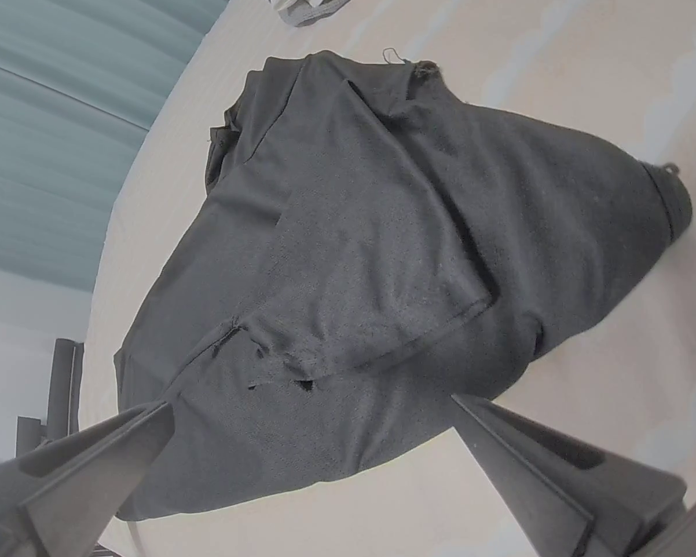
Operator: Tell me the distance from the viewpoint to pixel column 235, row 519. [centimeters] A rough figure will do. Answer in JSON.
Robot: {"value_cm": 18}
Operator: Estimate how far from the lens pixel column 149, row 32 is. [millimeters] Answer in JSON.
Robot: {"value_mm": 913}
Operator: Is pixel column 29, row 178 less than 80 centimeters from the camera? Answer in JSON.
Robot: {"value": false}
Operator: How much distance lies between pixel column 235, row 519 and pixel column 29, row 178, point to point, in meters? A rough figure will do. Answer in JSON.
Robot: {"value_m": 2.15}
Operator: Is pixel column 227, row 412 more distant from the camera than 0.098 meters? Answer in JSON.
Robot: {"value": true}
